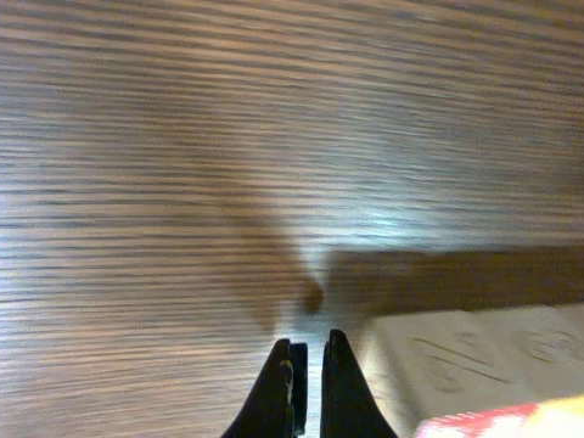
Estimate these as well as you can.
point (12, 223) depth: 74 mm
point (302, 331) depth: 102 mm
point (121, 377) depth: 97 mm
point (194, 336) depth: 96 mm
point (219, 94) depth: 70 mm
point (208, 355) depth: 100 mm
